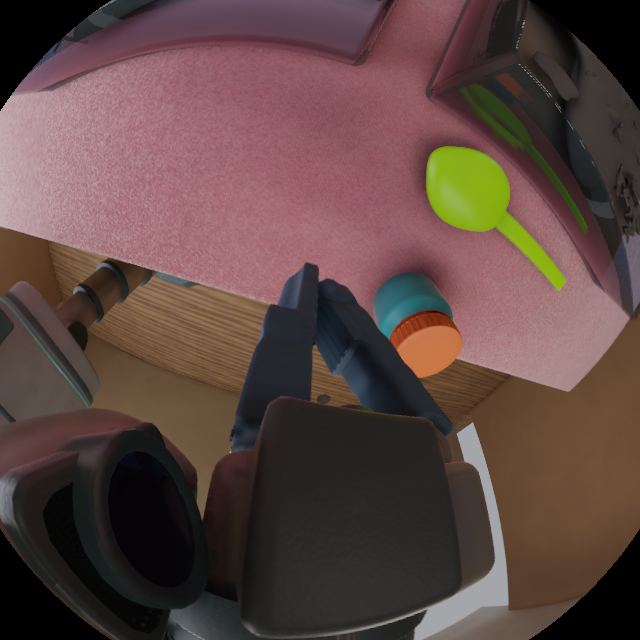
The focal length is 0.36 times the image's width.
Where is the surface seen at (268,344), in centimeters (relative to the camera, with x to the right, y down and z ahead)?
(-1.7, 0.8, 7.6)

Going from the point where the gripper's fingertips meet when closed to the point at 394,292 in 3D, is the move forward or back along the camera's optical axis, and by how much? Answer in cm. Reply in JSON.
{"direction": "forward", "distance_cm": 7.5}

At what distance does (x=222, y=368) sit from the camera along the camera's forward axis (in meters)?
1.56

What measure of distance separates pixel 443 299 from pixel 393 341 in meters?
0.07

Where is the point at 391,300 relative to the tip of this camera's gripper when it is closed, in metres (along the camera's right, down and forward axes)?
(0.076, 0.002, 0.072)

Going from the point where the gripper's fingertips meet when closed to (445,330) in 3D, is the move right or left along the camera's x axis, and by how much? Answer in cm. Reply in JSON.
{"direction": "right", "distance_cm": 11.4}

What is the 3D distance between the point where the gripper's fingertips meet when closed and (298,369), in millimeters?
87

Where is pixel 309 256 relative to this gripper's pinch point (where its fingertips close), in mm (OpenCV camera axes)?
(-6, -46, 90)

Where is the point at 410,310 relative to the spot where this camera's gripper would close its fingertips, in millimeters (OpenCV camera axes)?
(89, 13, 54)

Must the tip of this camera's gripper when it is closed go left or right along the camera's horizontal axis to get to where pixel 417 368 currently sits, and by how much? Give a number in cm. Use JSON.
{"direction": "right", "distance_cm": 10.1}

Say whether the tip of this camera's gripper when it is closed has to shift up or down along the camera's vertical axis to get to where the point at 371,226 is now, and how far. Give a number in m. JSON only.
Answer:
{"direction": "up", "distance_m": 0.073}

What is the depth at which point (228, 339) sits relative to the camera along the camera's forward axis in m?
1.37

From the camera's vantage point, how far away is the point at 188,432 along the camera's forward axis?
1.33 m

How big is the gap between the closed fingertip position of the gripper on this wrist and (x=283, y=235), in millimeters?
105

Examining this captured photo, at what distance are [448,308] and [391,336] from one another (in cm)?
6.6

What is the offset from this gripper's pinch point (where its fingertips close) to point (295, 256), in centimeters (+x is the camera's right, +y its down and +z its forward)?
(-2.1, -4.6, 9.0)

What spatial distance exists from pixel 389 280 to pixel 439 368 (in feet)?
0.36

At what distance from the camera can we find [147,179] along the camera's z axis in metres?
0.17

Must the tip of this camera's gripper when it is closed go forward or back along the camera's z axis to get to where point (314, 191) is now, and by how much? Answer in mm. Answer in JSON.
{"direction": "forward", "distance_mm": 47}

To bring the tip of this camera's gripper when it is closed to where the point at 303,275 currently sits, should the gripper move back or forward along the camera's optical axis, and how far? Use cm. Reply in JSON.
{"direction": "back", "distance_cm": 2.6}
